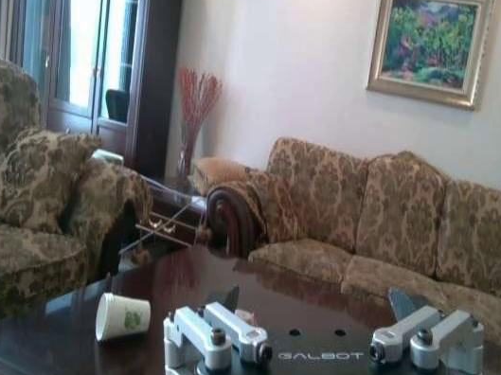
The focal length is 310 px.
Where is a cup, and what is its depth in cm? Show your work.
Position in the image: (121, 315)
Endpoints: (96, 317), (149, 321)
Size in the image = √((149 − 96)² + (321 − 317)²) = 53 px
Physical size ≈ 11.1 cm
Distance from the camera = focal length × physical size ÷ size in the image = 310 × 11.1 ÷ 53 = 64.9 cm
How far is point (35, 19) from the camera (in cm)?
293.4
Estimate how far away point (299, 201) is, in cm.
222.0
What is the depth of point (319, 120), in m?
2.53
